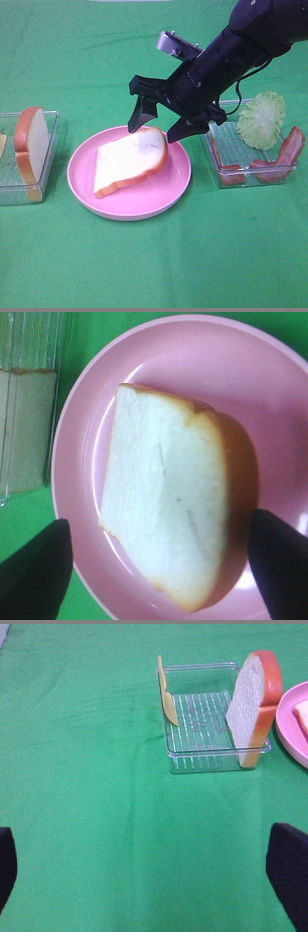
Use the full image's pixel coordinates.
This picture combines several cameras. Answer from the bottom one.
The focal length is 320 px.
Left/right offset of the plate seen at (296, 732) with respect to the end effector?

Right: 9.5 in.

How deep is the plate seen at (296, 732) relative to the fingertips, in the gripper's pointing direction?

14.3 in.

